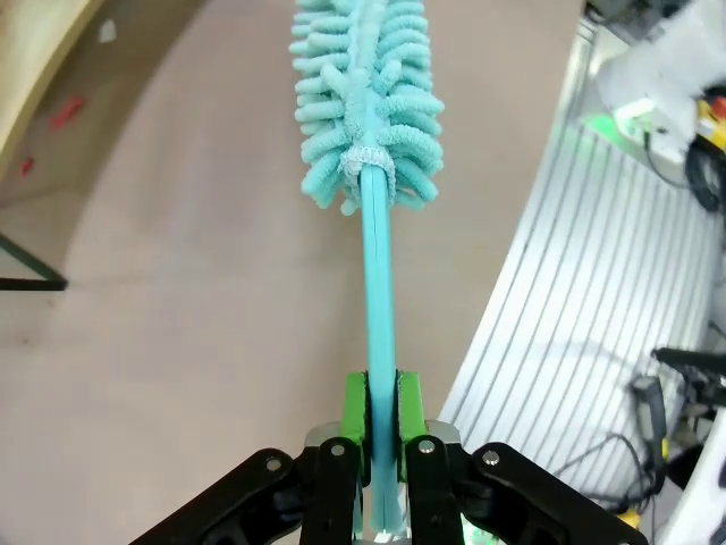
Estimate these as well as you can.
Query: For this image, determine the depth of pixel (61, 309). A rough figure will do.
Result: Looks like 13 in.
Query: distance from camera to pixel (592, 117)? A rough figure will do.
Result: 22 in, roughly.
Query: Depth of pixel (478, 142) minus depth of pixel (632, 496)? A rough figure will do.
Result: Close to -6 in.
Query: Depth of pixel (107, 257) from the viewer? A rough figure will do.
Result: Approximately 14 in.
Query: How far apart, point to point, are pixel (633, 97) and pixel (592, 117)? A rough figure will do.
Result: 3 in
